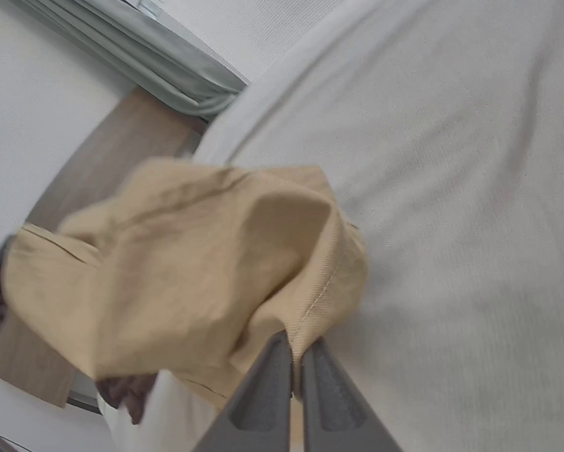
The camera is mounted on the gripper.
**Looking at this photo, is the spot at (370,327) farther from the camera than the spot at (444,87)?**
No.

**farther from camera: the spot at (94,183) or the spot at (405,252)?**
The spot at (94,183).

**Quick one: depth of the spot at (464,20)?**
20.0cm.

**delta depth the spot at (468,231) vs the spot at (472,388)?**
3.7cm.

